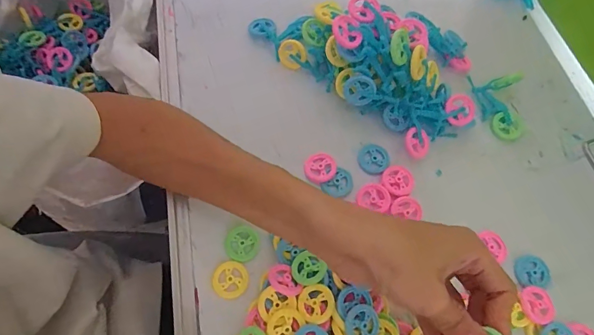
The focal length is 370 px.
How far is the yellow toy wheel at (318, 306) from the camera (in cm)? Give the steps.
Opposite edges: (318, 284), (318, 324)
True size: about 3.2 cm
Apparent size = 324 - 284 = 40 px
Distance from the camera = focal length * true size / apparent size = 370 * 3.2 / 40 = 29.6 cm
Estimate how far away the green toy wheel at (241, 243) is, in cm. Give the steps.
Opposite edges: (241, 224), (241, 262)
True size: about 3.3 cm
Apparent size = 262 - 224 = 38 px
Distance from the camera = focal length * true size / apparent size = 370 * 3.3 / 38 = 32.1 cm
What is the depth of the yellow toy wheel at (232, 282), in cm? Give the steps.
Opposite edges: (230, 260), (230, 299)
True size: about 3.3 cm
Apparent size = 299 - 260 = 39 px
Distance from the camera = focal length * true size / apparent size = 370 * 3.3 / 39 = 31.3 cm
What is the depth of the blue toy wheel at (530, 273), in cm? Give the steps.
Opposite edges: (513, 271), (549, 271)
True size: about 3.2 cm
Apparent size = 549 - 513 = 36 px
Distance from the camera = focal length * true size / apparent size = 370 * 3.2 / 36 = 32.9 cm
